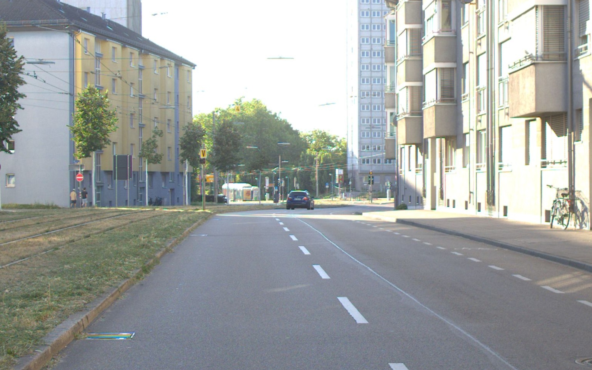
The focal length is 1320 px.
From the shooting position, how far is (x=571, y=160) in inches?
1371

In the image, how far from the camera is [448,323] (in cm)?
1358

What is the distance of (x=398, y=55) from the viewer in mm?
78242

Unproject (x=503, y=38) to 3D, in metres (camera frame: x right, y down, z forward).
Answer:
(6.98, -4.89, 44.40)

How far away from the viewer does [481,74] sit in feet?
161

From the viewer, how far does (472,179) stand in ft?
170

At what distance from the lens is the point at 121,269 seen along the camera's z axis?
18899mm

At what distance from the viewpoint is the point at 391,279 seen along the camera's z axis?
62.7 feet

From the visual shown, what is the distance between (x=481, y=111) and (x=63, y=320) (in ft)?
124

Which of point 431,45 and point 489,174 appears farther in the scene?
point 431,45

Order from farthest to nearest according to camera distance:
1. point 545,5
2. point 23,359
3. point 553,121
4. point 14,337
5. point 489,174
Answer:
point 489,174 > point 553,121 > point 545,5 > point 14,337 > point 23,359

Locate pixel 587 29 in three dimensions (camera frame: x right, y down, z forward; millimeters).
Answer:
(7286, -3858, 33023)

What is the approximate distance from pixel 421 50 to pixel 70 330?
52.2m

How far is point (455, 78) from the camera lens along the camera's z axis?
52724 millimetres

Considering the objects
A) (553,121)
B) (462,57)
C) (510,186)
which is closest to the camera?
(553,121)

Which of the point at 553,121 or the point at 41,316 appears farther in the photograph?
the point at 553,121

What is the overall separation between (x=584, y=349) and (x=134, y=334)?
4293 mm

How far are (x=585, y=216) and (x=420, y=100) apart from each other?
30.5 m

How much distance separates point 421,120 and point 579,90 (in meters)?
29.6

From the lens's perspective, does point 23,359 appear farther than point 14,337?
No

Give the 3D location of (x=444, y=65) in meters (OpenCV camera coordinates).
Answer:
(5.92, -4.72, 52.64)

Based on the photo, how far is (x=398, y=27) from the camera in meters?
78.3

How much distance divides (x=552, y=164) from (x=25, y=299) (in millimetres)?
24757
